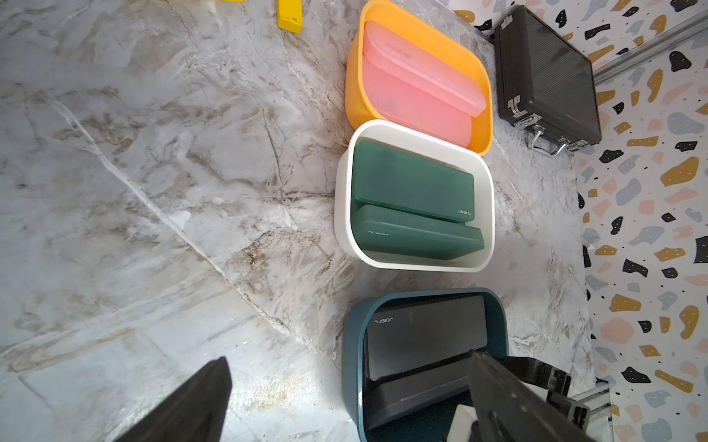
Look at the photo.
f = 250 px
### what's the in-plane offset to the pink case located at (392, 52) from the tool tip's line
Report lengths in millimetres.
Correction is 54 millimeters right and 134 millimeters up.

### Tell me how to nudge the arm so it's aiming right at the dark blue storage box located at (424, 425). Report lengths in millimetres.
Just 84 millimeters right and 225 millimeters down.

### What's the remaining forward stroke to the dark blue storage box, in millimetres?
Still 95 millimeters.

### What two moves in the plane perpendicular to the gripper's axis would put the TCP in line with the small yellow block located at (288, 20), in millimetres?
It's 77 millimeters left and 167 millimeters up.

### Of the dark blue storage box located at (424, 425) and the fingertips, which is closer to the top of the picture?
The fingertips are nearer the top of the picture than the dark blue storage box located at (424, 425).

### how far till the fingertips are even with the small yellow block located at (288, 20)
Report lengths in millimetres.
328 millimeters or so.

